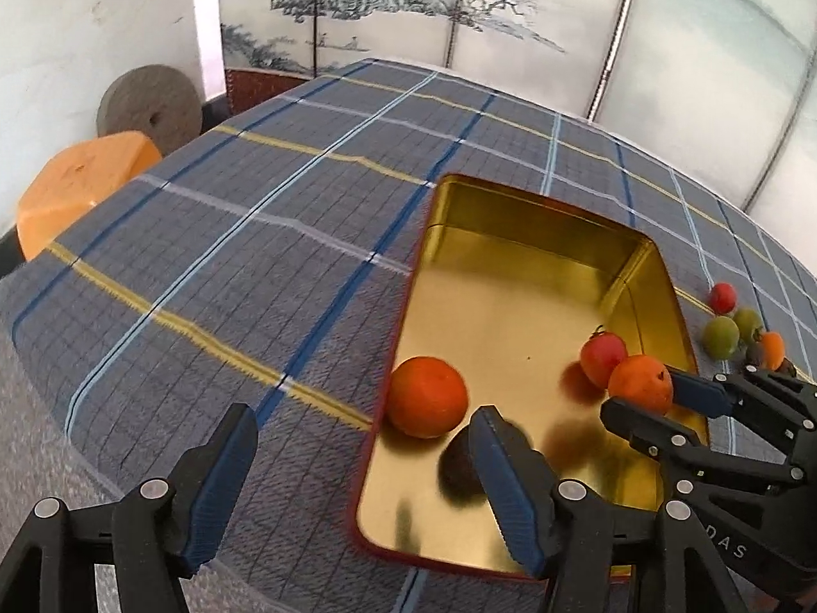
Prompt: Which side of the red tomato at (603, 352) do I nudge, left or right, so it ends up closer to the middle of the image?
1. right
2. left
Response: 1

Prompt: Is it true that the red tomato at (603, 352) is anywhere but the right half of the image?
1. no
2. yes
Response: 1

